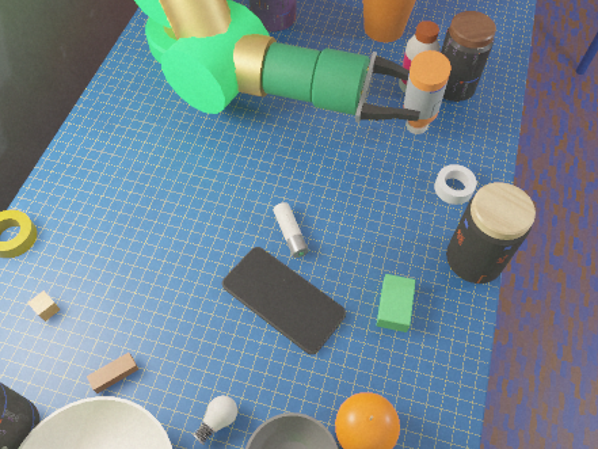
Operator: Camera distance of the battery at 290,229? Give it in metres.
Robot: 0.711
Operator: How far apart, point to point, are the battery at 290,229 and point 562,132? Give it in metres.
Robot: 1.286
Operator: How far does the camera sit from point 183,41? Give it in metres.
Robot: 0.716
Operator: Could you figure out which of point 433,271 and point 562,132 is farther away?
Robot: point 562,132
